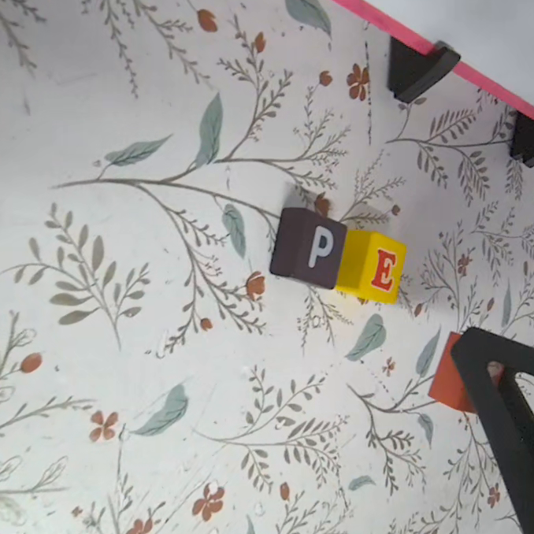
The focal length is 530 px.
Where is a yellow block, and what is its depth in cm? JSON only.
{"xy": [373, 259], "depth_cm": 25.5}
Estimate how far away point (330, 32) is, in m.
0.247
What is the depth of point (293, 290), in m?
0.255
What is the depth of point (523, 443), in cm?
20.2
